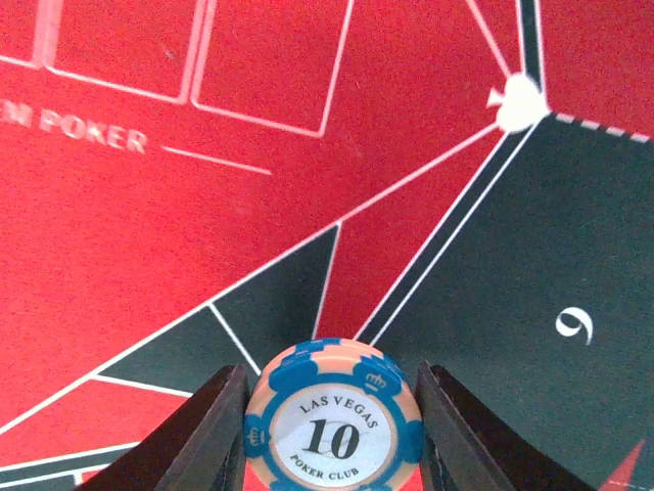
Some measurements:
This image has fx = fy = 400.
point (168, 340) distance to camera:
4.4 inches
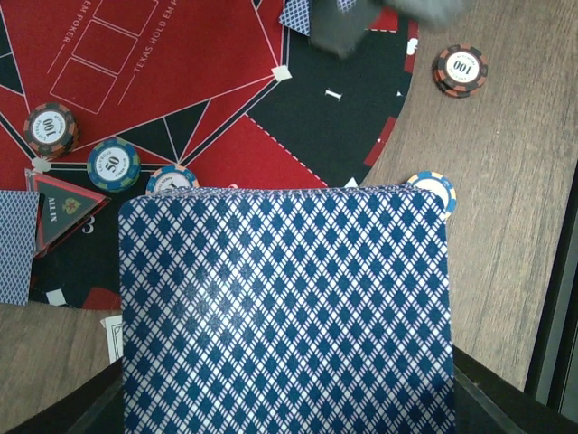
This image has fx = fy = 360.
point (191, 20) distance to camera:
11.6 inches
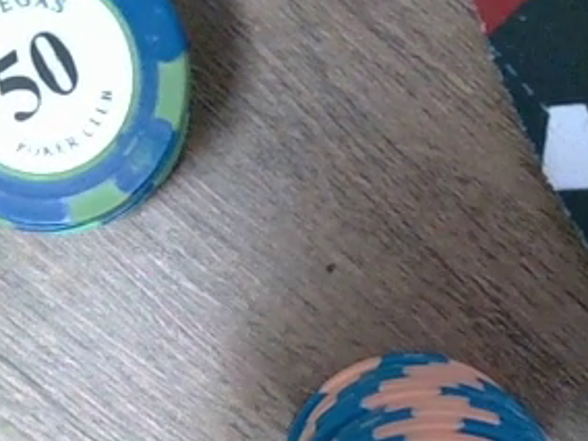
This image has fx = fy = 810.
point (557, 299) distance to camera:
4.6 inches
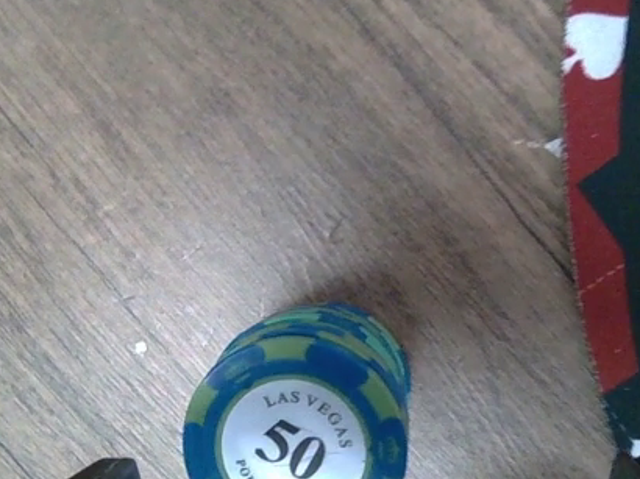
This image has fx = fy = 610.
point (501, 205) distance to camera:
5.3 inches
